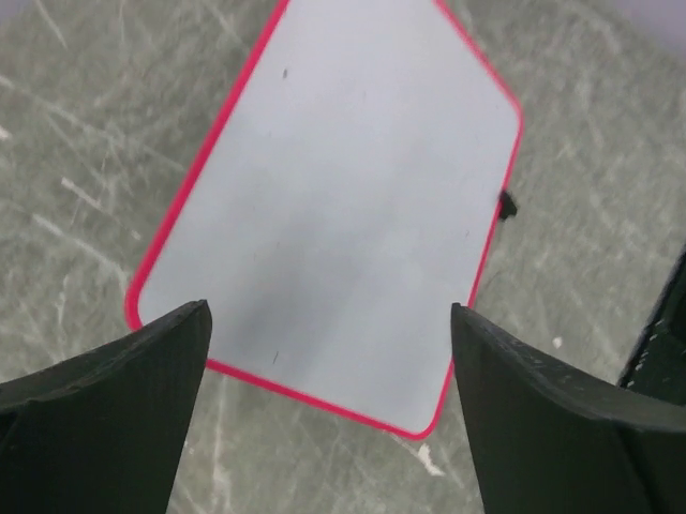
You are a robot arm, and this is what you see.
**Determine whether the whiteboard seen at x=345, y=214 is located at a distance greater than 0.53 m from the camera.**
No.

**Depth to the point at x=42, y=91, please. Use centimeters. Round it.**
45 cm.

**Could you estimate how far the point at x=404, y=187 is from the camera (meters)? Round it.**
0.37 m.

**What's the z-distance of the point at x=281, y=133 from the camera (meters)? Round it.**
0.29 m.

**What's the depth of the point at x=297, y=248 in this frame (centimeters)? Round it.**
30 cm.

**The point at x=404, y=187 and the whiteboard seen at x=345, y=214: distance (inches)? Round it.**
3 in.

